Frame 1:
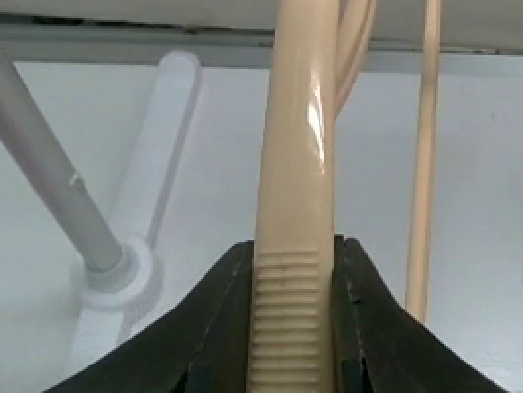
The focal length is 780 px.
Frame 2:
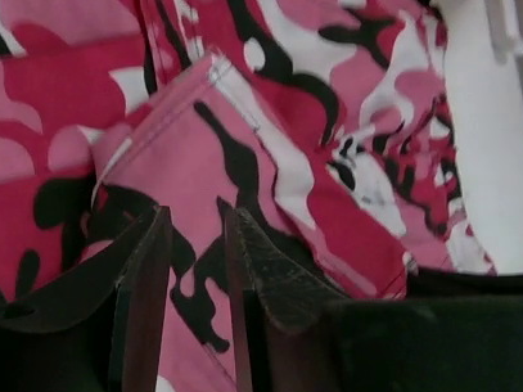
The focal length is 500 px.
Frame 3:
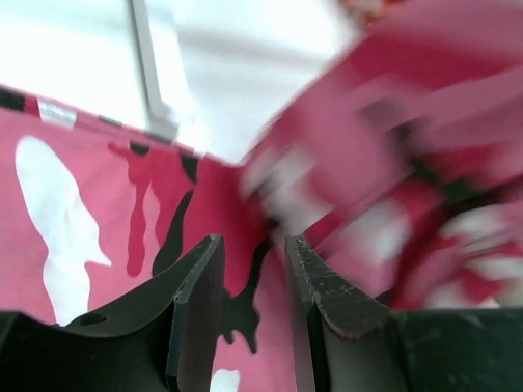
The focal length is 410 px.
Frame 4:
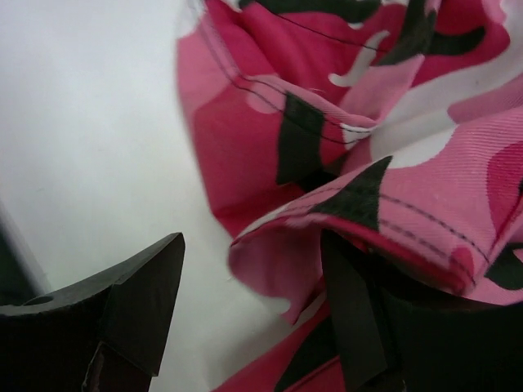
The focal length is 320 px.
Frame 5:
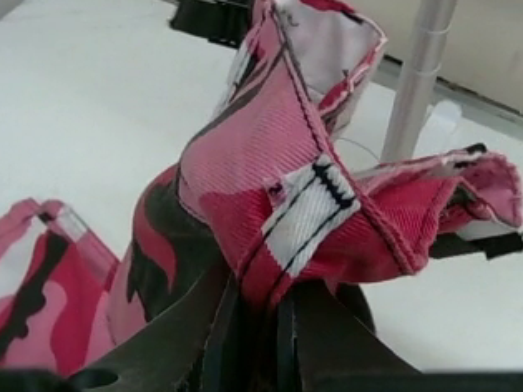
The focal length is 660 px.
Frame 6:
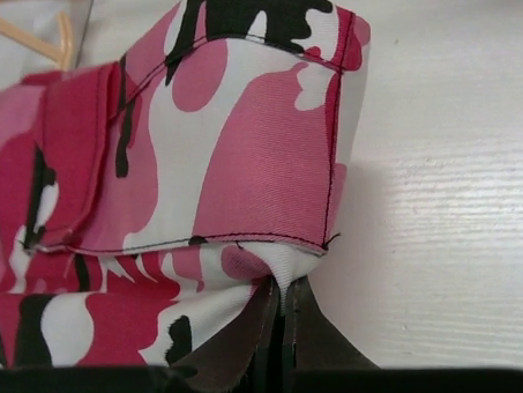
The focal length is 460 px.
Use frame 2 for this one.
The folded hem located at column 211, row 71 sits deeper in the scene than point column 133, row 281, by 210 mm.
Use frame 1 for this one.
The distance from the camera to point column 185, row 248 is 555 mm.
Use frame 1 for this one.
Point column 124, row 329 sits 516 mm from the camera.
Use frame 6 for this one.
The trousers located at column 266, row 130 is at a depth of 146 mm.
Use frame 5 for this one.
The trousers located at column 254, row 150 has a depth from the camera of 119 mm.
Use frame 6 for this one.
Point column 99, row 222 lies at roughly 221 mm from the camera.
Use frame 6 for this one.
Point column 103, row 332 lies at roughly 172 mm from the camera.
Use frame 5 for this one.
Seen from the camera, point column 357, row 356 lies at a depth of 82 mm.
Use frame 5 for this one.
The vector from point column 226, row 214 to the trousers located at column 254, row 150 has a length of 13 mm.
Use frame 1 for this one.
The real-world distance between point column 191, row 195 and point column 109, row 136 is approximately 90 mm.
